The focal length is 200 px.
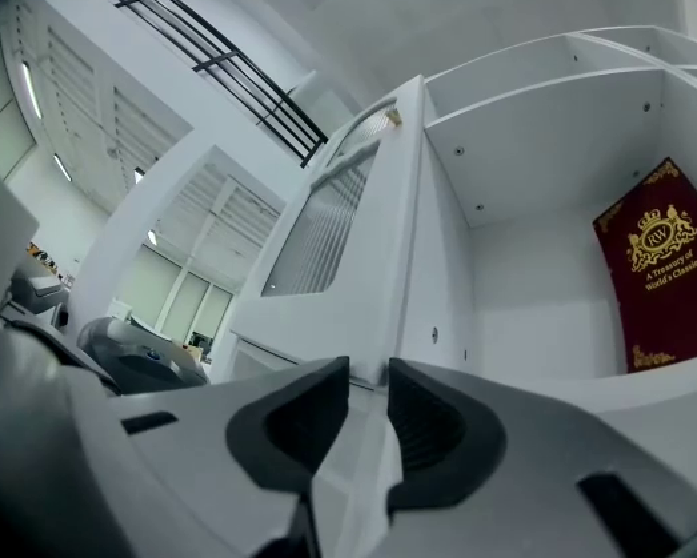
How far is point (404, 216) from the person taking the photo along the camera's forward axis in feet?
0.50

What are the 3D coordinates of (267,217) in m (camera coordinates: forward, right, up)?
(2.413, -1.039, 0.757)

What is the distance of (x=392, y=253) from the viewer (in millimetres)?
142

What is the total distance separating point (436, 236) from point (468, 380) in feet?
0.56

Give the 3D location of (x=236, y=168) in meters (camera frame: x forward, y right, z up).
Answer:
(1.442, -0.954, 0.896)

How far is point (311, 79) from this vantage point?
8.166 feet

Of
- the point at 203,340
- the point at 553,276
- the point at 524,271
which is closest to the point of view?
the point at 553,276

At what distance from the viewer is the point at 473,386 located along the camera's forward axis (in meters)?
0.07

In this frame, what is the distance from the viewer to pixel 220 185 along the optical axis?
6.203 feet

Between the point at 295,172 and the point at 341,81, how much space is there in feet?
7.75

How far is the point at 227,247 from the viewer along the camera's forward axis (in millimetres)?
3382

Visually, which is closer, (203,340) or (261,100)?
(261,100)

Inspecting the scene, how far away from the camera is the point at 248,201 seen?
2.19 meters

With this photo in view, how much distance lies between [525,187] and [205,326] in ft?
24.98

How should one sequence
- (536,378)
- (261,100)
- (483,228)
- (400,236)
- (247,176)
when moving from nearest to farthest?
(400,236) < (536,378) < (483,228) < (247,176) < (261,100)

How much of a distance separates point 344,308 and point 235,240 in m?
3.53

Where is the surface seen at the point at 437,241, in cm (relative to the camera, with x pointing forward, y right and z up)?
(21.0, 10.0, 4.1)

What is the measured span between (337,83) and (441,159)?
3849mm

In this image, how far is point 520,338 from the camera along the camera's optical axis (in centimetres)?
24.7

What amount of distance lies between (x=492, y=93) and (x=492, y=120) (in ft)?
1.09

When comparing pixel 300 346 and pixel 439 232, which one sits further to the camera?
pixel 439 232

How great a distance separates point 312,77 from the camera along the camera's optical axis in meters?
2.47

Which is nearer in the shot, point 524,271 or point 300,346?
point 300,346
